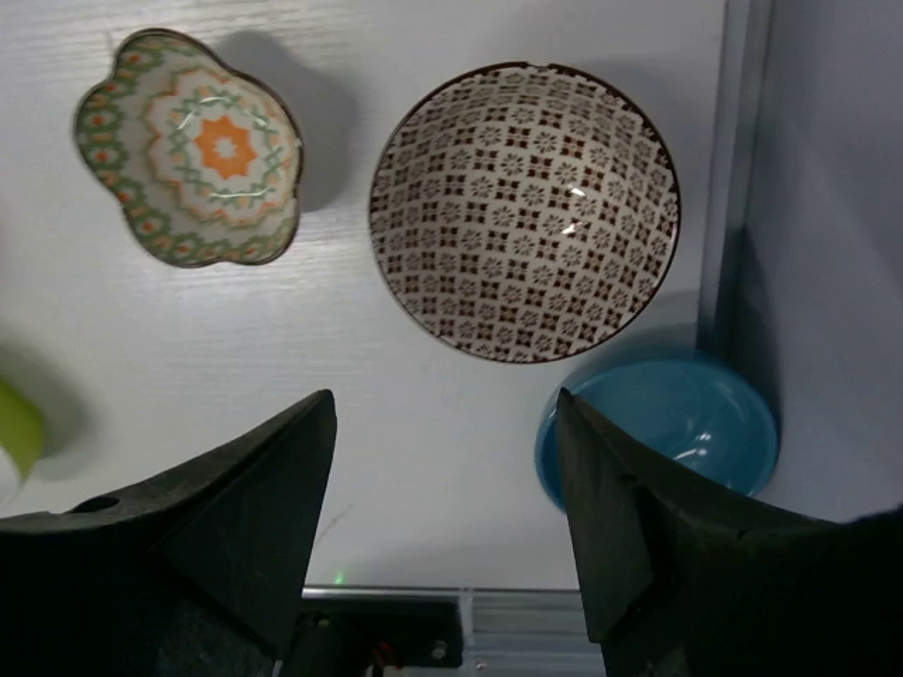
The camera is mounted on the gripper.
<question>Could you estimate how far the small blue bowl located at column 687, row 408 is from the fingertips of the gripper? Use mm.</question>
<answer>around 192 millimetres</answer>
